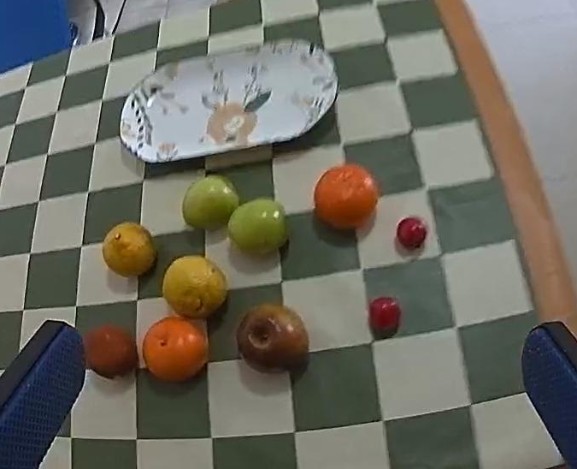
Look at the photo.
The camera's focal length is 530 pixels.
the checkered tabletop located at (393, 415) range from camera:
486 millimeters
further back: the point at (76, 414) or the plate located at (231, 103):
the plate located at (231, 103)
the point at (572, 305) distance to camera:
494 millimeters
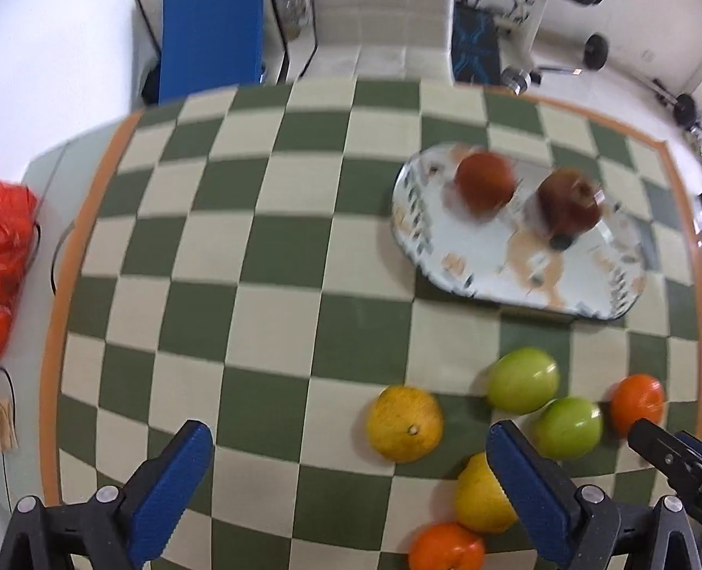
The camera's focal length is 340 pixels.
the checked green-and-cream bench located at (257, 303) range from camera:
292 millimeters
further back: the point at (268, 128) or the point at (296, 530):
the point at (268, 128)
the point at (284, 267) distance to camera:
301 millimeters
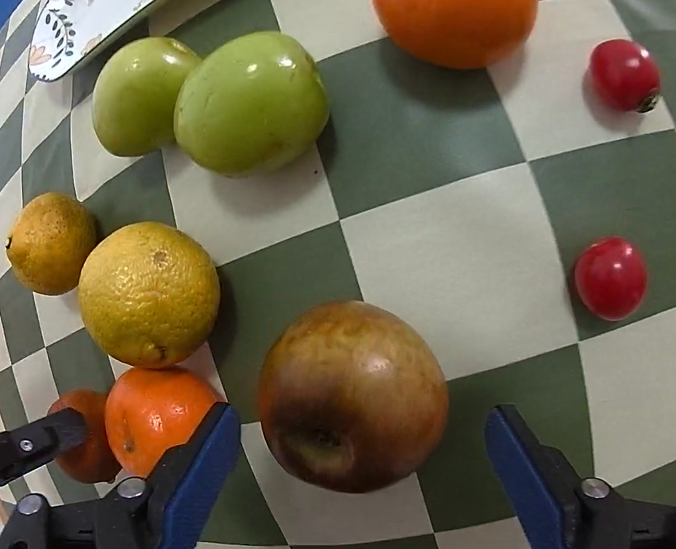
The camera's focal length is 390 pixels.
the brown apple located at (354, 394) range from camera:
99 millimeters
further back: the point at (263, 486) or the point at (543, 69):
the point at (263, 486)
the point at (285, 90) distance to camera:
120 millimeters
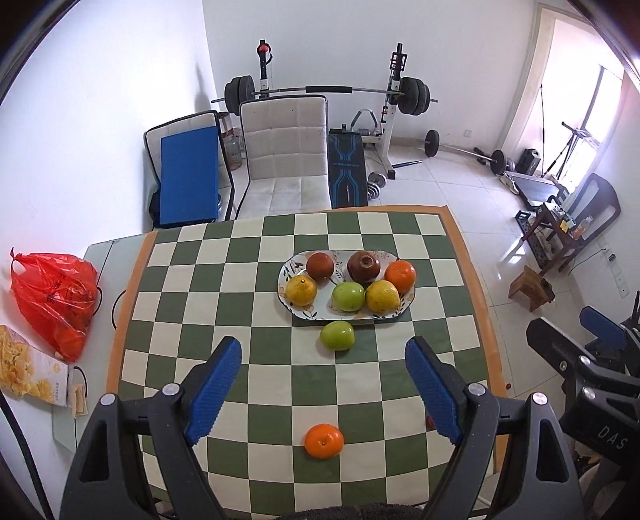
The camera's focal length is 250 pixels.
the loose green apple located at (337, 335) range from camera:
405 millimeters
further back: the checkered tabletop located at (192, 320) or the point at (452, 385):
the checkered tabletop located at (192, 320)
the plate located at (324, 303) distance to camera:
475 millimeters
